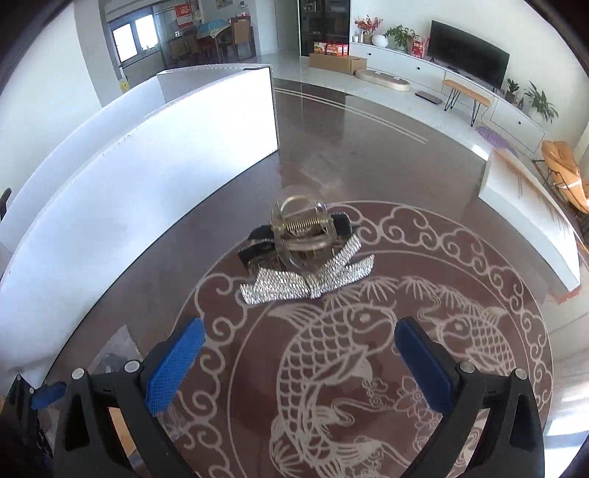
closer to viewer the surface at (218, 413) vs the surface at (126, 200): The surface at (218, 413).
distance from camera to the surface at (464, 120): 143.0 cm.
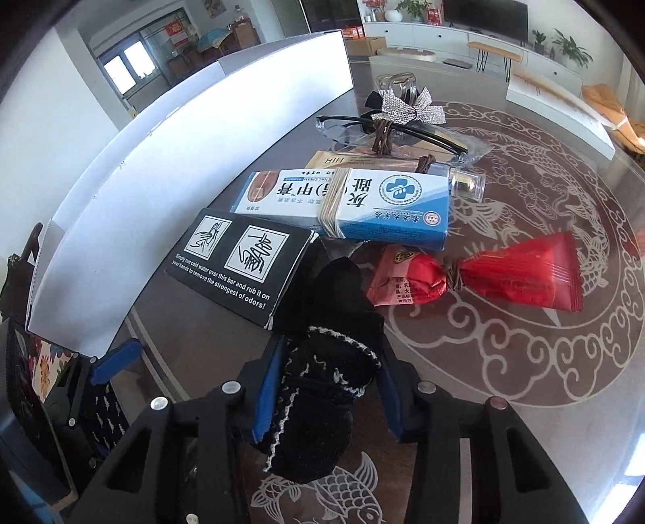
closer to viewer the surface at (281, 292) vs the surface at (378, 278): The surface at (281, 292).
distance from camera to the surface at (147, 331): 17.6 cm.
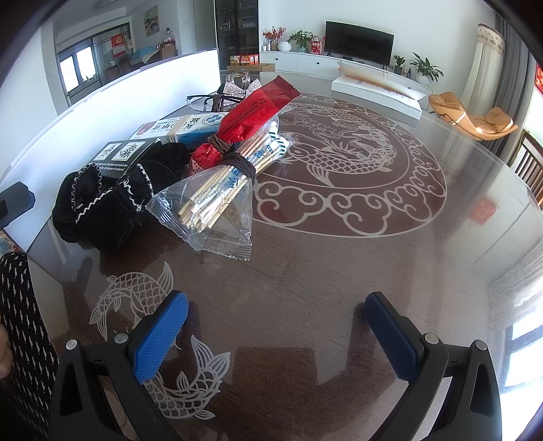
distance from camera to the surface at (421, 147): 23.9 cm.
